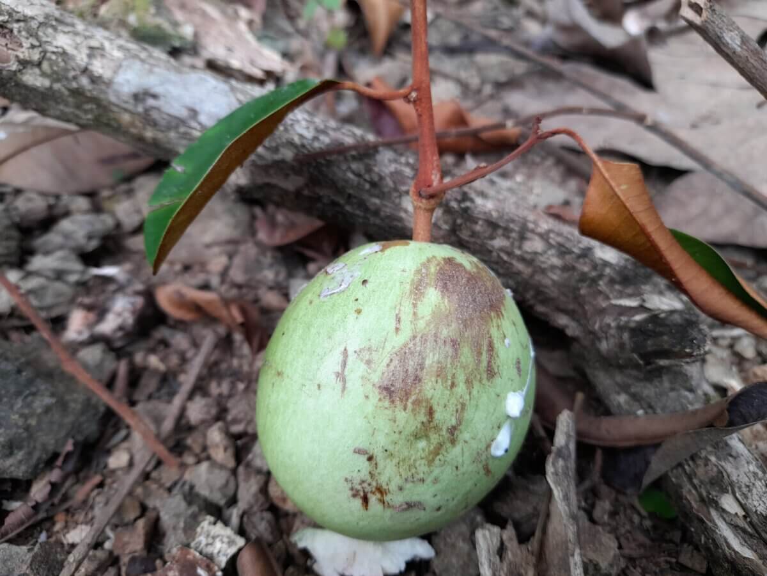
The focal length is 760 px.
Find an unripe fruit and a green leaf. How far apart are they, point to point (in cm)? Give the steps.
Unripe fruit: at (394, 390), depth ≈ 17.7 cm
Green leaf: at (216, 162), depth ≈ 18.7 cm
Offset in the image plane ≈ 7.0 cm
Depth offset = 18.7 - 17.7 = 1.0 cm
Distance = √(offset in the image plane² + depth offset²) = √(7.0² + 1.0²) = 7.1 cm
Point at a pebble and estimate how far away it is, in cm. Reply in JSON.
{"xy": [212, 481], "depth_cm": 22.0}
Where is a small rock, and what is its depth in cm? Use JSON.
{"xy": [76, 233], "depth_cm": 26.1}
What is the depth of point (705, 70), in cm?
30.6
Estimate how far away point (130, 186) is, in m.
0.280
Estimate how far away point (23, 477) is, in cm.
21.0
